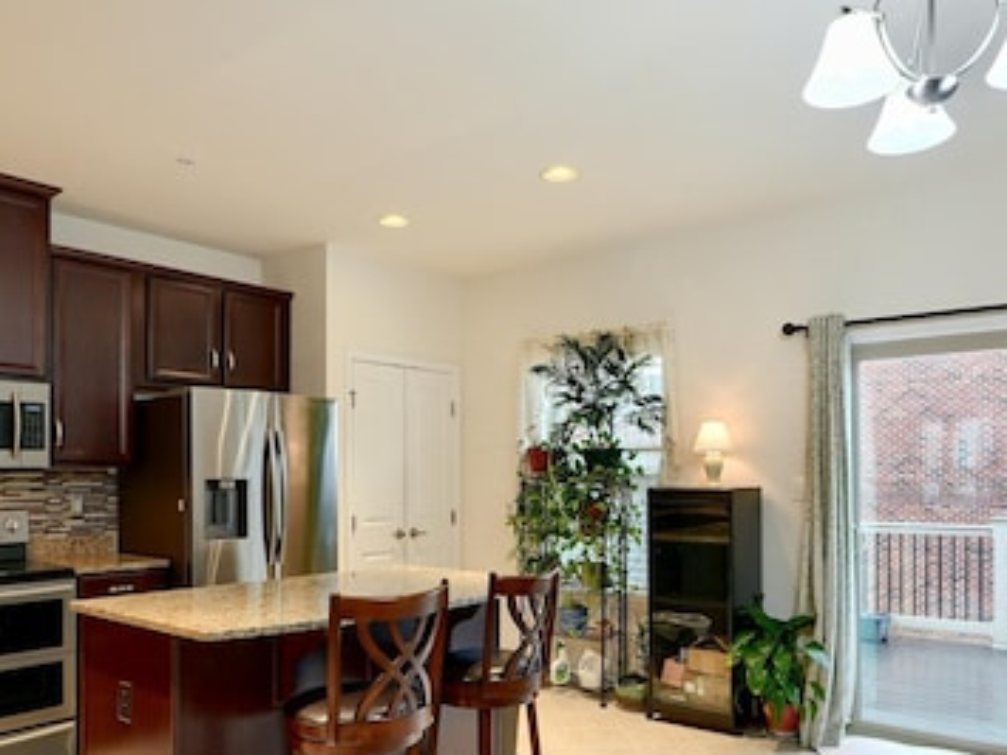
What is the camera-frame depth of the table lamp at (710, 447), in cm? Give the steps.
Edge pixels: (722, 421), (707, 481)
True size across the view ≈ 33.9 cm
Apparent size = √((722 − 707)² + (481 − 421)²) = 62 px
Focal length ≈ 820 px
Depth = focal length × true size ÷ apparent size = 820 × 33.9 ÷ 62 = 448.4 cm
